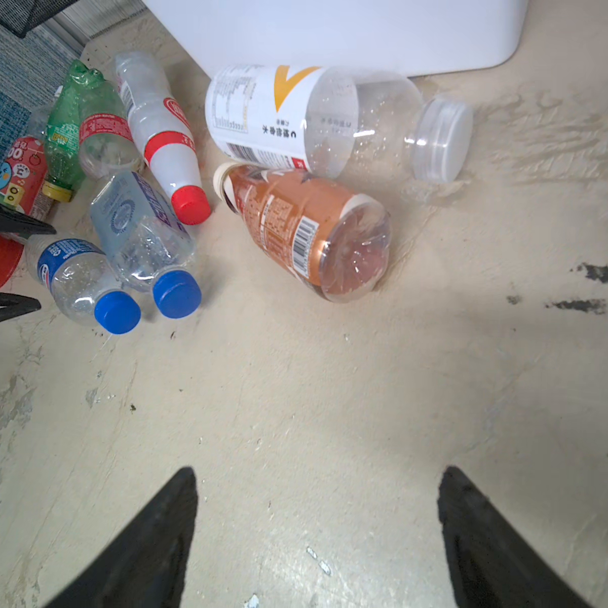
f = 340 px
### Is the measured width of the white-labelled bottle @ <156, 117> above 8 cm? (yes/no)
No.

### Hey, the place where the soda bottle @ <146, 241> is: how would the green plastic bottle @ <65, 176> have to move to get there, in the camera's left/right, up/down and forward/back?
19.4 cm to the right; 10.9 cm down; 17.6 cm back.

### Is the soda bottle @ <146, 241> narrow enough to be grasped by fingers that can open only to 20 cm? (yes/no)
Yes.

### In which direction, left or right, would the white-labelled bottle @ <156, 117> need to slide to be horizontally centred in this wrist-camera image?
Right.

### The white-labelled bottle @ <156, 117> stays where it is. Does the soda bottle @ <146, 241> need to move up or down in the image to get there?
Up.

